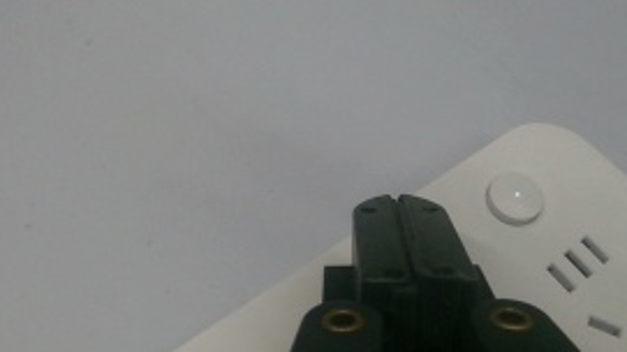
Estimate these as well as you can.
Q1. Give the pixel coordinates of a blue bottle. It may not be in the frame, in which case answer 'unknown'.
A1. unknown

Q2. Tell me how wide the round button is. It may not be in the frame, in which case answer 'unknown'.
A2. 0.6 inches

